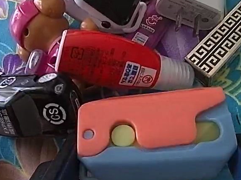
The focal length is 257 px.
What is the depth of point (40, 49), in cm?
14.5
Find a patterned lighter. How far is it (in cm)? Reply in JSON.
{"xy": [233, 35], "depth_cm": 15.0}
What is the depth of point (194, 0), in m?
0.148
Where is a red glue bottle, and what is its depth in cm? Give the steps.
Location: (114, 62)
Opposite edges: (121, 87), (130, 40)
Apparent size = sqrt((130 - 121)^2 + (87 - 40)^2) = 48 px
Real size ≈ 2.5 cm
Distance from the camera = focal length * real size / apparent size = 257 * 2.5 / 48 = 13.4 cm
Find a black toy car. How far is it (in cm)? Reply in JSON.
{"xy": [26, 106], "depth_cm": 11.4}
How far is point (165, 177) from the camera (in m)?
0.107
